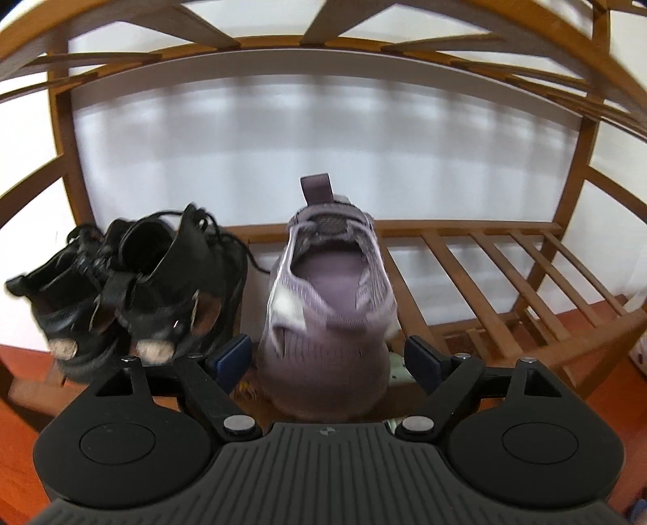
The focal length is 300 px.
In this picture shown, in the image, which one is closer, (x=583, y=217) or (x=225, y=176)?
(x=225, y=176)

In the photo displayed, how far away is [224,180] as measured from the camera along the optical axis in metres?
0.300

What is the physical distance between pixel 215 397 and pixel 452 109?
13.55 inches

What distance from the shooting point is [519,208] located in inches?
15.00

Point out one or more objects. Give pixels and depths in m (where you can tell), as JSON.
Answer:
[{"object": "slatted wooden shoe rack", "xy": [506, 274], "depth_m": 0.289}, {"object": "lilac knit sneaker", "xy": [327, 307]}]

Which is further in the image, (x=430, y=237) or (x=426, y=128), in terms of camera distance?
(x=430, y=237)

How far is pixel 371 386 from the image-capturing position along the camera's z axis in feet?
0.482

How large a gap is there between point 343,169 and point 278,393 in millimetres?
242

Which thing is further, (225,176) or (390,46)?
(225,176)

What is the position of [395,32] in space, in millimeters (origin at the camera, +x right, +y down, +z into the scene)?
(65, -234, 232)

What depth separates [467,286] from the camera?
0.266 meters

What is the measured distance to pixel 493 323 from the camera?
8.92 inches

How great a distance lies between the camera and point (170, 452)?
0.047 m

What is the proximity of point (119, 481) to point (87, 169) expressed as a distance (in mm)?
358

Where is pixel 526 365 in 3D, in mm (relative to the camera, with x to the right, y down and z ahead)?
(66, 34, 84)

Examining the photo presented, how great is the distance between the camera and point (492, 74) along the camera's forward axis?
233mm

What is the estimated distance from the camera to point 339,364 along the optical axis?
0.469ft

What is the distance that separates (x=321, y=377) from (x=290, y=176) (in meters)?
0.228
